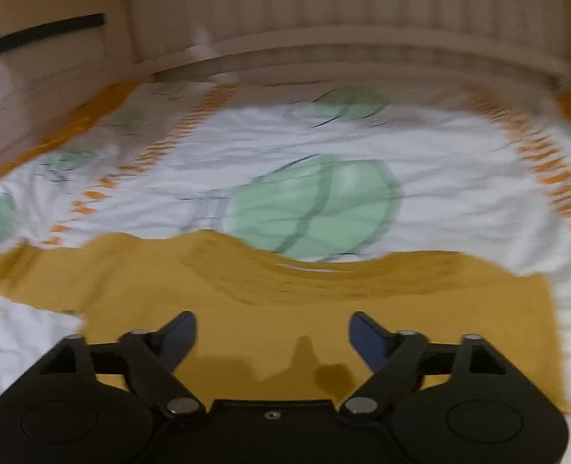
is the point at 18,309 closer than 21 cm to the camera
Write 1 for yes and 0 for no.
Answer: 0
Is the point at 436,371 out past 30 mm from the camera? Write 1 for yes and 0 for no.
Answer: 1
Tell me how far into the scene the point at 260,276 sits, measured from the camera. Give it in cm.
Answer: 29.6 cm
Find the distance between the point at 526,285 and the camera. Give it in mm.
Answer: 205 mm
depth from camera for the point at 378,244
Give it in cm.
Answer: 31.6 cm
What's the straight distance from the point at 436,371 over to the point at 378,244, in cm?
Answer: 24.3 cm
